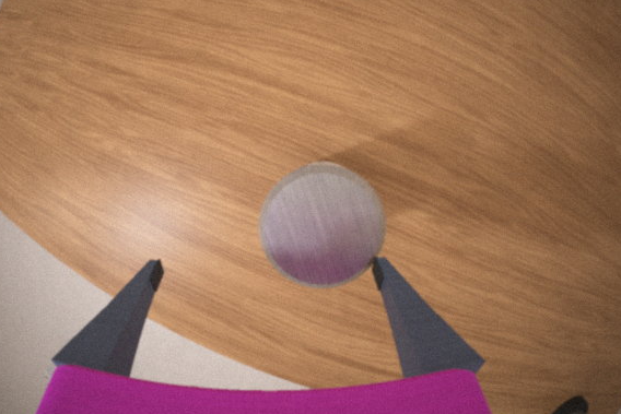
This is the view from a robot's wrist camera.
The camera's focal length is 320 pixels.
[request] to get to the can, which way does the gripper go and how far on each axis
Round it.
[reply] right: 1 inch, up: 1 inch and forward: 0 inches
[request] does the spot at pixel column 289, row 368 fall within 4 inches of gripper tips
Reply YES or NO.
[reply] NO
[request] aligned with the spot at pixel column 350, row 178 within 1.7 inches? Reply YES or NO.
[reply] NO
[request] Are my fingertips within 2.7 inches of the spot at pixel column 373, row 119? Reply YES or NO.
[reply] NO
